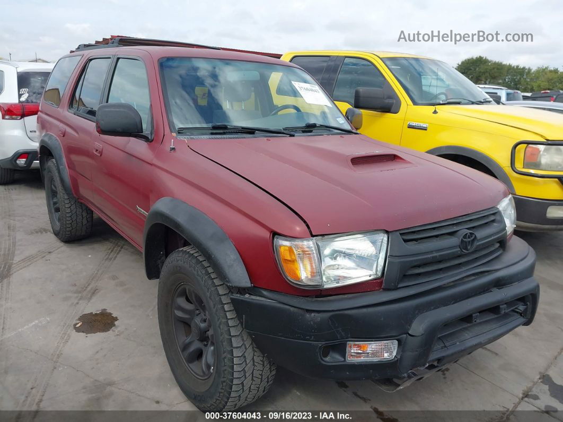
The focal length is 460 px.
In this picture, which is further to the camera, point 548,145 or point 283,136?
point 548,145

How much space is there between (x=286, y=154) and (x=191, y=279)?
2.73 ft

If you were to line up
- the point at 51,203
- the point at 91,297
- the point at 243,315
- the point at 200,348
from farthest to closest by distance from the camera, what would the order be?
the point at 51,203
the point at 91,297
the point at 200,348
the point at 243,315

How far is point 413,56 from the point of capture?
17.2ft

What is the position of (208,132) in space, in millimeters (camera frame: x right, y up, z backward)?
(-428, 458, -2701)

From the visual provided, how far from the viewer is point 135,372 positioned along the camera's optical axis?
2.62 meters

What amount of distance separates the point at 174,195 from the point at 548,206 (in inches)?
120

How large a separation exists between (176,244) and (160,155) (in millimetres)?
525

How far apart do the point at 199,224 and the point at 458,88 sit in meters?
4.04

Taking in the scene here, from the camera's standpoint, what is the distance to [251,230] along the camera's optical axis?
1.93 meters

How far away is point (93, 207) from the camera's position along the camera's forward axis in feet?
12.6

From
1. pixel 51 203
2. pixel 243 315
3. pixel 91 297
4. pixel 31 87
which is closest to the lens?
pixel 243 315

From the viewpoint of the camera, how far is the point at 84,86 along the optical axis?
3979 mm

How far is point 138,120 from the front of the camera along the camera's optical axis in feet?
8.85

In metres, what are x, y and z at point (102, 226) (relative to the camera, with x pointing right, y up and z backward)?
(-2.01, -0.17, -5.14)

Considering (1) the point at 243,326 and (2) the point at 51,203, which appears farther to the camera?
(2) the point at 51,203

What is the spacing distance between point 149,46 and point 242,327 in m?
2.20

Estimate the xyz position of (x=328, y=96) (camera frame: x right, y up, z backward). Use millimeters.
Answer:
(371, 902, -3639)

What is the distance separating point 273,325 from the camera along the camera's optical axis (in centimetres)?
188

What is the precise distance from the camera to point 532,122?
4.03 meters

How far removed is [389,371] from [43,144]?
3.98 metres

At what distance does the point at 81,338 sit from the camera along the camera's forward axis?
2941 mm

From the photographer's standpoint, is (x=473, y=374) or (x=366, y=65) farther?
(x=366, y=65)
